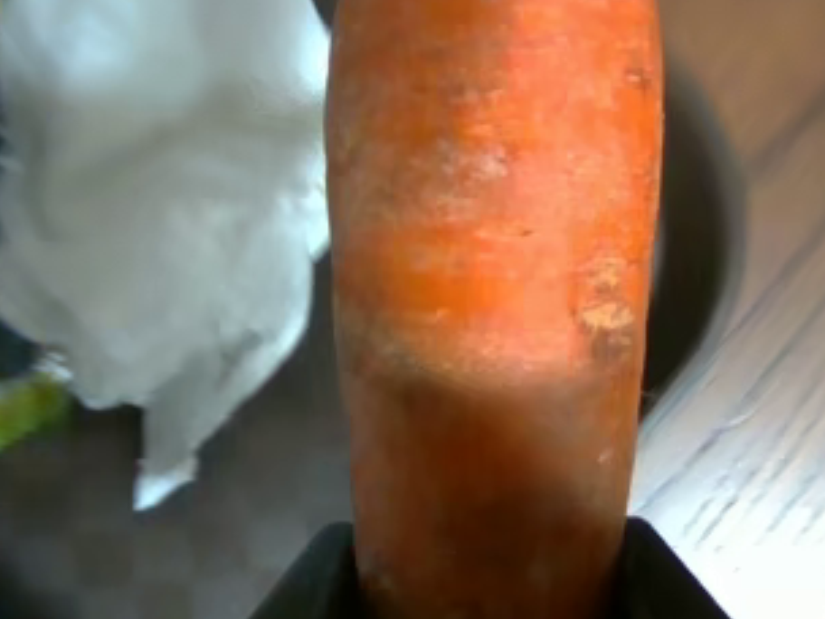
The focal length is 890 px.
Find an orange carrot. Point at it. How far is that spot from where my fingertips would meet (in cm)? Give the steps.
Where the fingertips would meet: pixel (478, 566), depth ≈ 9.5 cm
Orange carrot: pixel (495, 58), depth ≈ 6.9 cm
Forward = object depth - fingertip depth = 6.9 - 9.5 = -2.6 cm
Right of the fingertips ≈ 0.2 cm
Down from the fingertips ≈ -4.9 cm
Distance = √(forward² + right² + down²) = √((-2.6)² + 0.2² + (-4.9)²) = 5.6 cm
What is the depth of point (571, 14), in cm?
7.1
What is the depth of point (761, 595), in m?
0.197
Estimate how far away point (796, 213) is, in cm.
20.0
